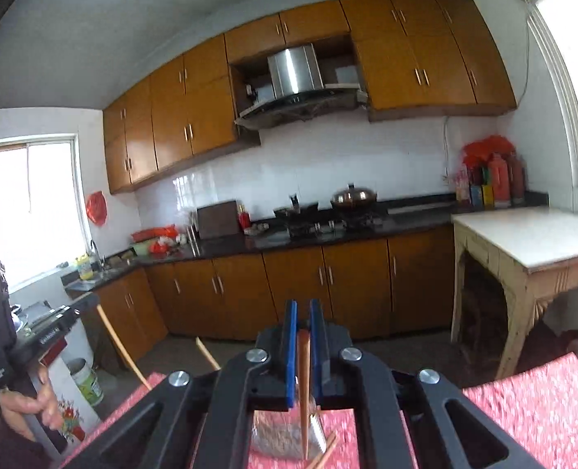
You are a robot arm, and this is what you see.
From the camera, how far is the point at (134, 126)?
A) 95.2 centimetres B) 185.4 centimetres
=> B
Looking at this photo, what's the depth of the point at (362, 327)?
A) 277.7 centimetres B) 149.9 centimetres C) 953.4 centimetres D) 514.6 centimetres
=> B
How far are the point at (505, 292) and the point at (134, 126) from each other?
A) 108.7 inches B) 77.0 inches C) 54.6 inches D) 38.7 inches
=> A
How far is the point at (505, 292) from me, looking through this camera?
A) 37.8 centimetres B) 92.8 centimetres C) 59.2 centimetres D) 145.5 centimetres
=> C
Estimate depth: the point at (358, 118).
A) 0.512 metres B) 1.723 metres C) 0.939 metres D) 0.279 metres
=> B
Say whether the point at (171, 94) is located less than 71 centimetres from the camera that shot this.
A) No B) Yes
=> A
